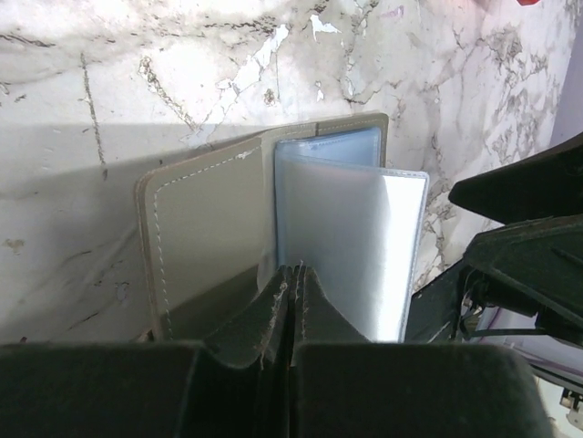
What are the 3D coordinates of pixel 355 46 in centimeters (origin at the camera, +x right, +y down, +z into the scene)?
(3.0, -8.0, 18.1)

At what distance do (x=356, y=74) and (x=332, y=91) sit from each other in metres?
0.021

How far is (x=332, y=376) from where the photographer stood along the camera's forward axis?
32mm

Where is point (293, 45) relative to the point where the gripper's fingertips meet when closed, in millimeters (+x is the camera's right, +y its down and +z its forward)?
(-1, -88, 4)

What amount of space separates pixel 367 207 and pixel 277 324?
0.208ft

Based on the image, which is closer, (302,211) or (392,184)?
(392,184)

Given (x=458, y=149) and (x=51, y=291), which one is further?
(x=458, y=149)

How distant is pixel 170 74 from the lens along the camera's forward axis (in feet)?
0.392

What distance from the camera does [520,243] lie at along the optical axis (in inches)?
6.39

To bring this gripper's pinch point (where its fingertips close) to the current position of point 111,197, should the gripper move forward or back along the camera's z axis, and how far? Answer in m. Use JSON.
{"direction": "back", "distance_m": 0.033}

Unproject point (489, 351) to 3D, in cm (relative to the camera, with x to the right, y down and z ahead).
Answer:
(1.7, 1.1, 3.3)

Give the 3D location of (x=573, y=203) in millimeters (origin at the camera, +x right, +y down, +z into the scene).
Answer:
(165, -9, 219)

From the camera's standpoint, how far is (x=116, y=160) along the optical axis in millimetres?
114

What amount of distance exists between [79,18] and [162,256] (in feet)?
0.219

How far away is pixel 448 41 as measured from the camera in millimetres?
253

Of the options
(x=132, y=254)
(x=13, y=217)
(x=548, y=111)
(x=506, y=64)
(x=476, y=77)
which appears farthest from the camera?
(x=548, y=111)

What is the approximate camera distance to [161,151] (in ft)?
0.406

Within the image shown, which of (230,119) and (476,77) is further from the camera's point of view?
(476,77)

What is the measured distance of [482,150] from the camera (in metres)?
0.360

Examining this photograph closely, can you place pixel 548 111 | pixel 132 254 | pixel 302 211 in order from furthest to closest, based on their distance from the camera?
pixel 548 111 > pixel 302 211 > pixel 132 254

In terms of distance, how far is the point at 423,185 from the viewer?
0.134 m

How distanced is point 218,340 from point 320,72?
5.01 inches

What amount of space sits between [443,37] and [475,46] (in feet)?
0.204

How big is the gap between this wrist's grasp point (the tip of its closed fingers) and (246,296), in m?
0.024

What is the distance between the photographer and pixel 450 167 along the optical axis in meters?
0.309

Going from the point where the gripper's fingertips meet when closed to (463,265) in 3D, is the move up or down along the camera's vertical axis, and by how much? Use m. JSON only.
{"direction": "down", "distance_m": 0.028}
